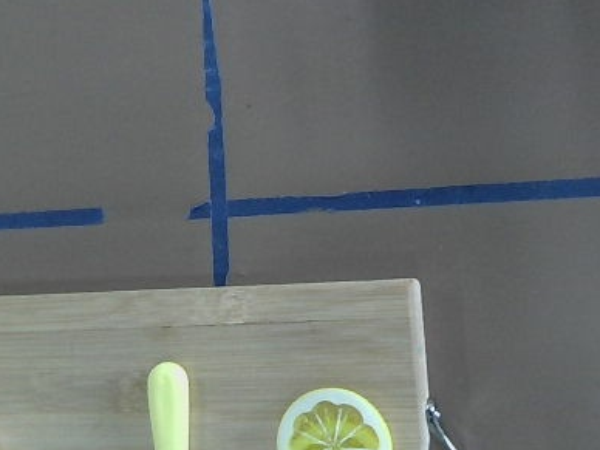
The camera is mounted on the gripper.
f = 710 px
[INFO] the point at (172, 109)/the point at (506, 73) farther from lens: The point at (172, 109).
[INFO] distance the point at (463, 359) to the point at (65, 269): 23.7cm.
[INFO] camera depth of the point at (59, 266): 44.1cm.
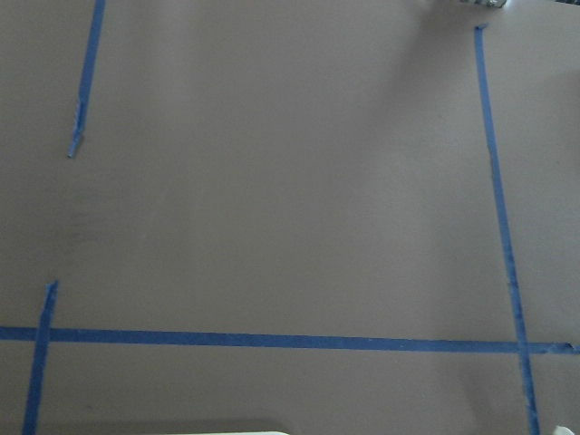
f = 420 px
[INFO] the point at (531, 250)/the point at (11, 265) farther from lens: The point at (531, 250).
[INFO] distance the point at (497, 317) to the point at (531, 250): 7.8cm.
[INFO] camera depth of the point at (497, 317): 38.1cm.
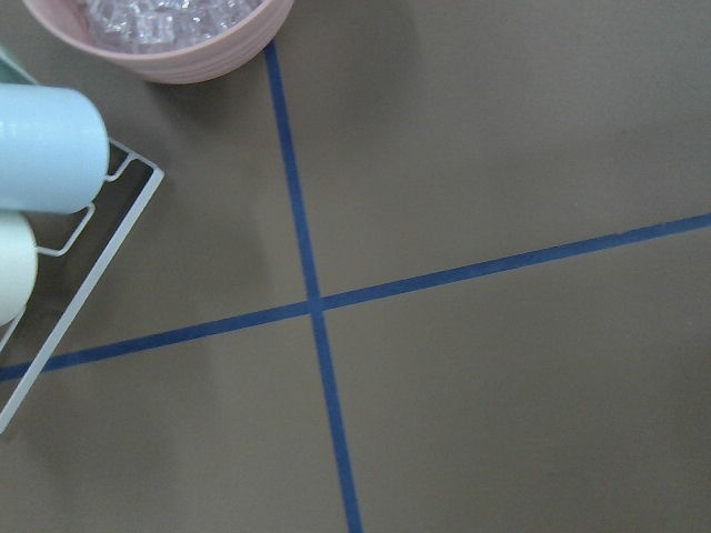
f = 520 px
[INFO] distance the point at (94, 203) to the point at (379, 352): 24.7cm.
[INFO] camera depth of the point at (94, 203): 40.0cm.
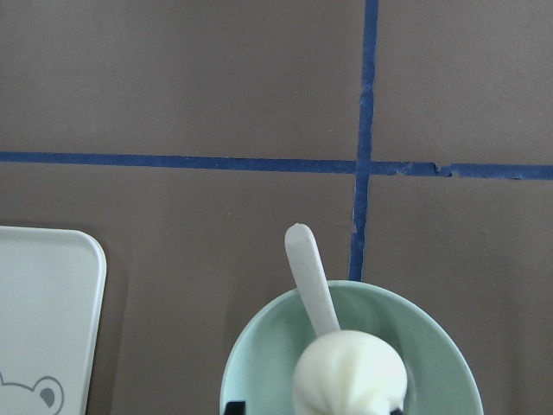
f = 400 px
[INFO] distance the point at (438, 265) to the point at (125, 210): 24.7cm.
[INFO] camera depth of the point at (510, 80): 27.4cm.
